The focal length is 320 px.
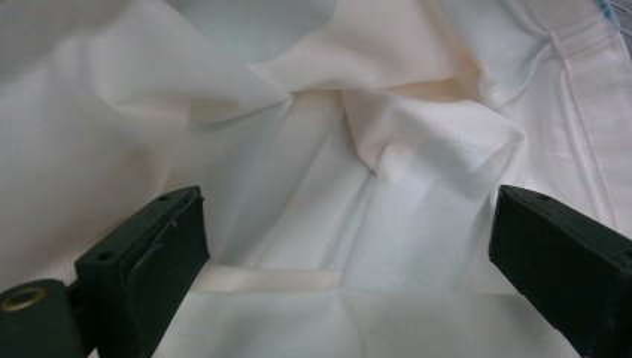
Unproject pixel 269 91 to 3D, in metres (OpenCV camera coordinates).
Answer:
(-0.024, -0.044, 0.164)

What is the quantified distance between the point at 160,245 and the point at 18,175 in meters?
0.067

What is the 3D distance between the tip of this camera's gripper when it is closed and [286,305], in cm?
4.7

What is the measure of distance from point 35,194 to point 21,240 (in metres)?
0.015

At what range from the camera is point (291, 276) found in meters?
0.156

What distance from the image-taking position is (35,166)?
0.103 m

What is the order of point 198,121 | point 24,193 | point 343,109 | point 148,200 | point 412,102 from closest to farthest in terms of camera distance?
point 24,193
point 148,200
point 198,121
point 412,102
point 343,109

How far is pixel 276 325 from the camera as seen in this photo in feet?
0.399

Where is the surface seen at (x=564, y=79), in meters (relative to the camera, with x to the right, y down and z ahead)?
(0.141, -0.057, 0.183)

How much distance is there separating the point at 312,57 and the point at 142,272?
135 mm

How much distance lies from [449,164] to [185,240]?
0.459ft

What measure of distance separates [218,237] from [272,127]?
2.51 inches

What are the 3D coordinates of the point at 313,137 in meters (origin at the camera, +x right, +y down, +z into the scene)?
(-0.002, -0.026, 0.201)

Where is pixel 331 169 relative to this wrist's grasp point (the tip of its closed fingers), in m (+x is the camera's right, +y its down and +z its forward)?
(0.000, -0.014, 0.083)

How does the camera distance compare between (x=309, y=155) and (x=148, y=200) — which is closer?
(x=148, y=200)

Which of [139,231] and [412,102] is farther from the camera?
[412,102]

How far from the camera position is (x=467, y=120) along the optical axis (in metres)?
0.173

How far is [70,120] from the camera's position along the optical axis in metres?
0.107

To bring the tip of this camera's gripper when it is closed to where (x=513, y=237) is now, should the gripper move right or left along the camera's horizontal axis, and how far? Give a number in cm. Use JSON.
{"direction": "right", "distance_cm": 4.4}

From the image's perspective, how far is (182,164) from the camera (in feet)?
0.506

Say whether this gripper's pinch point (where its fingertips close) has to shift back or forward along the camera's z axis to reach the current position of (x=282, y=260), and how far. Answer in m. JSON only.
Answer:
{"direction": "forward", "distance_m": 0.053}

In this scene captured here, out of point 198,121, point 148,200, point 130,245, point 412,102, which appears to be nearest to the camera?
point 130,245

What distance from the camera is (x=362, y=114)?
0.654ft

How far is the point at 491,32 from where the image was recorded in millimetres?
173

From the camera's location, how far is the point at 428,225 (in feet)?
0.535

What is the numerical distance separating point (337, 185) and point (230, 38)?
0.097m

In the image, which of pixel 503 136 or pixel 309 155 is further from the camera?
pixel 309 155
